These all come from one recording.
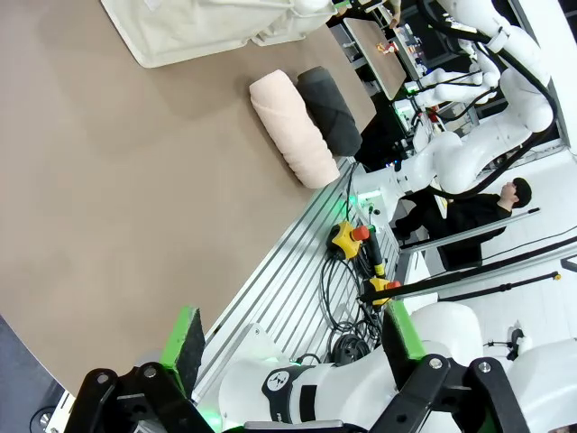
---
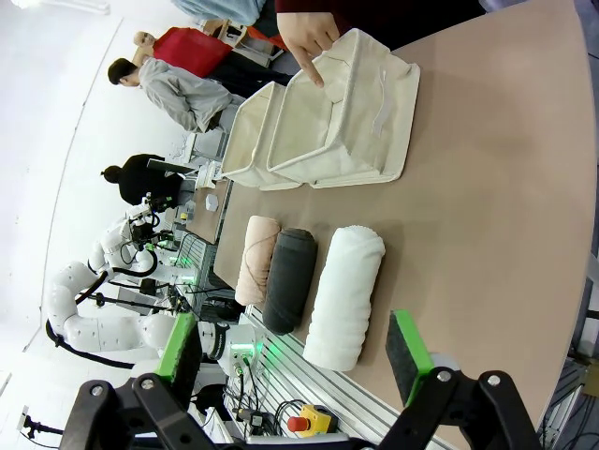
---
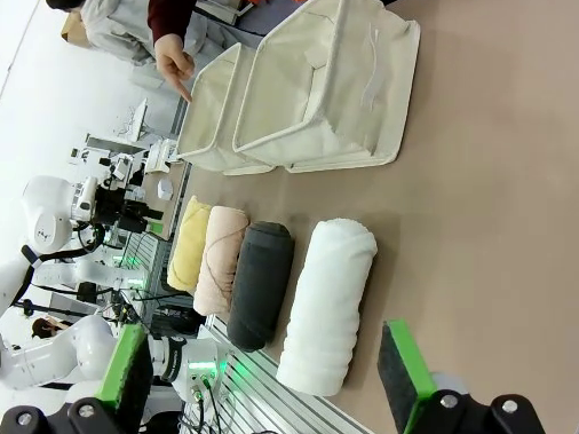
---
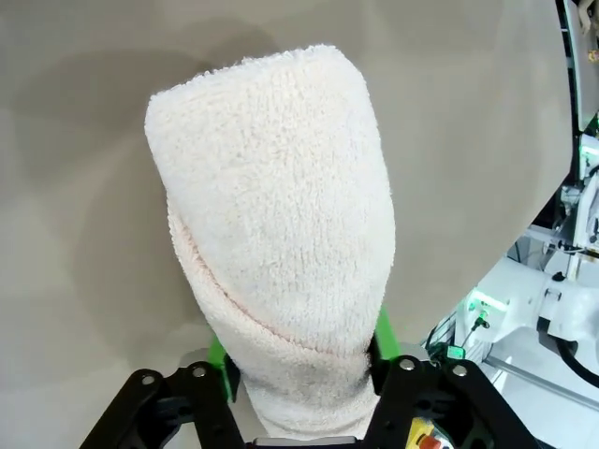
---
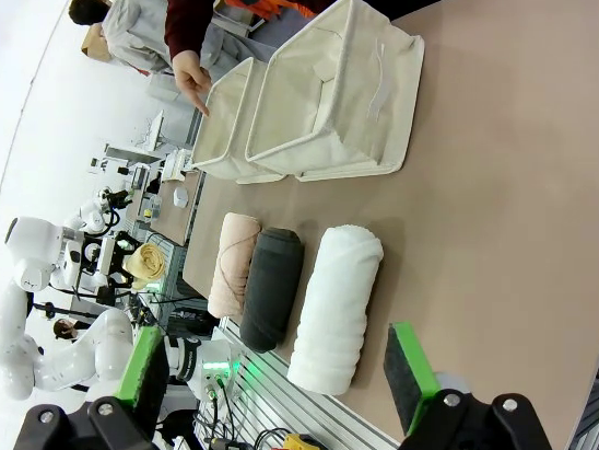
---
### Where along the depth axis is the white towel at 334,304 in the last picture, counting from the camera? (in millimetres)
471 mm, roughly.

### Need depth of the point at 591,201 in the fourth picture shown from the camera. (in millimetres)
Depth: 1308 mm.

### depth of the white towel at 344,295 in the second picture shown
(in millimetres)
That's 471 mm.

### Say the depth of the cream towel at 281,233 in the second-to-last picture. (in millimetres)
Close to 92 mm.

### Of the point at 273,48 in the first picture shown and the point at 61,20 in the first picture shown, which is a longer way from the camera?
The farther one is the point at 273,48 in the first picture shown.

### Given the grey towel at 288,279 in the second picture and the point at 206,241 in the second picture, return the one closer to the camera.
Looks like the grey towel at 288,279 in the second picture.

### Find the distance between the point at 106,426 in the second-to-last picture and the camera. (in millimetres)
71 mm from the camera.

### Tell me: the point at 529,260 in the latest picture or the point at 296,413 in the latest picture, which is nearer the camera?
Pretty sure it's the point at 529,260 in the latest picture.

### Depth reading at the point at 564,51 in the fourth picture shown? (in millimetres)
Maybe 443 mm.

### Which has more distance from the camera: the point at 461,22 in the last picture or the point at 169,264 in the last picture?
The point at 169,264 in the last picture.

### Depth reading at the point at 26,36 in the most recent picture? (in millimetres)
It's roughly 3817 mm from the lens.

